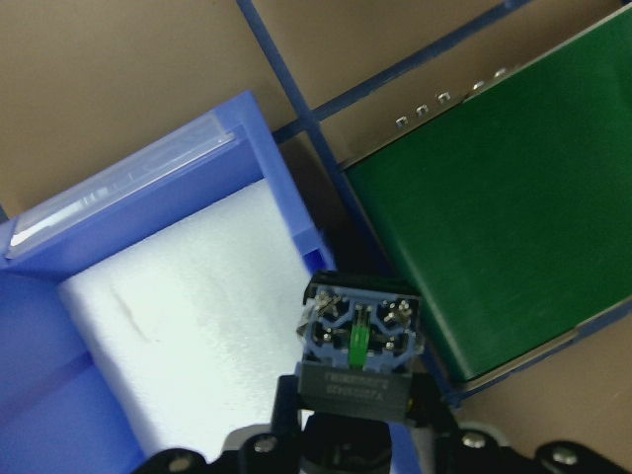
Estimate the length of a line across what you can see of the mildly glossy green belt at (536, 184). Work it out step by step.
Actual size ≈ 14.8 cm
Edge pixels: (484, 91), (605, 308)
Apparent size = sqrt((605 - 484)^2 + (308 - 91)^2) = 248 px
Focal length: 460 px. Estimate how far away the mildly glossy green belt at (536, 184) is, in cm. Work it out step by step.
Distance = focal length * actual size / apparent size = 460 * 14.8 / 248 = 27.5 cm
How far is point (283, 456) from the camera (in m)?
0.108
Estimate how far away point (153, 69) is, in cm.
32.7
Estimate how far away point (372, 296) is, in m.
0.160
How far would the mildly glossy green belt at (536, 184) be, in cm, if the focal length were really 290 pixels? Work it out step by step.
Distance = focal length * actual size / apparent size = 290 * 14.8 / 248 = 17.3 cm
